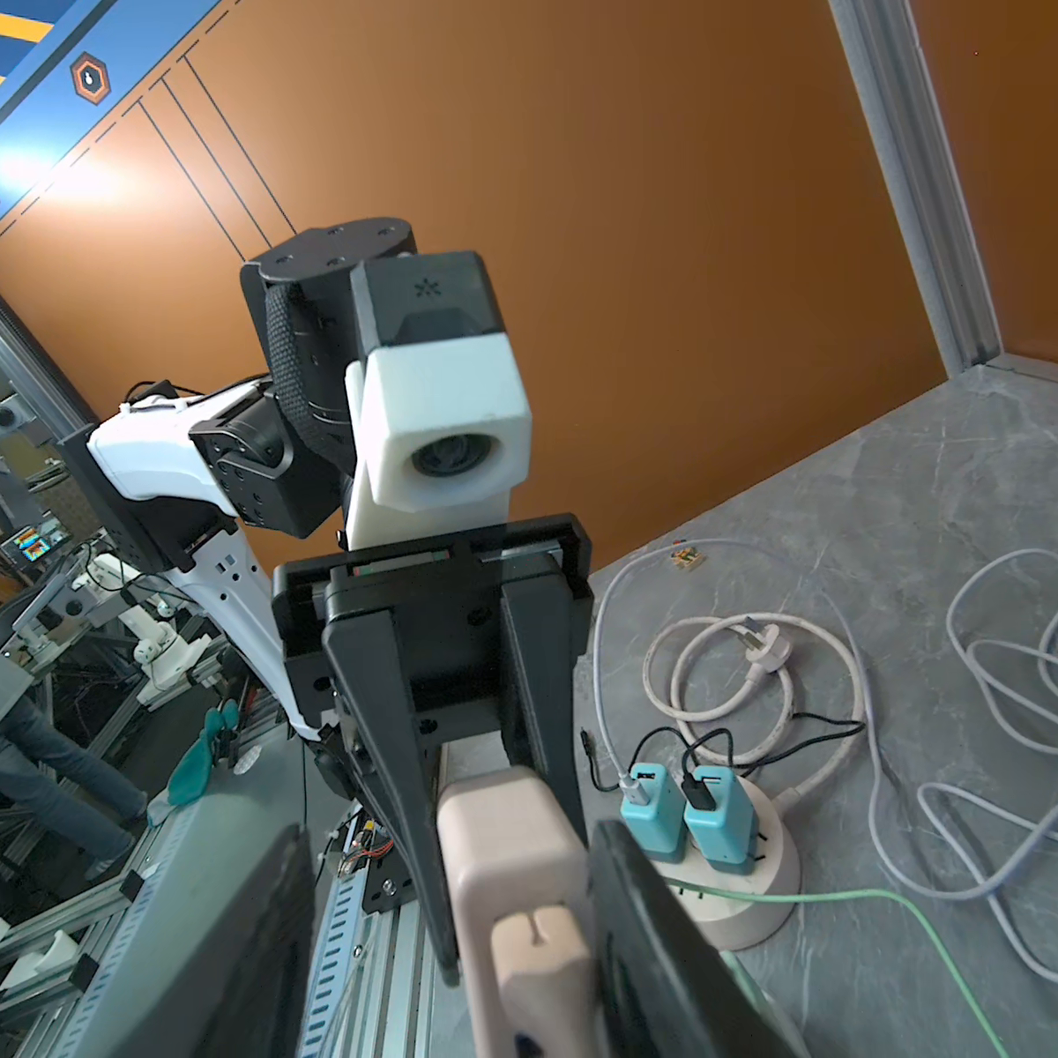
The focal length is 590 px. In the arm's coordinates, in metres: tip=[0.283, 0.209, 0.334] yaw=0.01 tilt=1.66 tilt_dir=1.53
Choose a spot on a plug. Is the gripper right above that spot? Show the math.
Plug: pixel (720, 824)
Going straight down, the gripper lands at: (491, 913)
Offset right in the picture ≈ 0.035 m
Offset up in the picture ≈ 0.191 m
Picture right, in the arm's axes = (cos(yaw), sin(yaw)) = (cos(0.01), sin(0.01)) = (1.000, 0.010)
Picture up, in the arm's axes = (-sin(yaw), cos(yaw)) = (-0.010, 1.000)
Move = offset right × picture right + offset up × picture up = 0.035 × (1.000, 0.010) + 0.191 × (-0.010, 1.000) = (0.033, 0.191) m
Target = tip + move = (0.283, 0.209) + (0.033, 0.191) = (0.316, 0.400) m
Distance to move = √(0.033² + 0.191²) = 0.194 m
Lined up (within 0.02 m)? 0.194 ≥ 0.02, so no
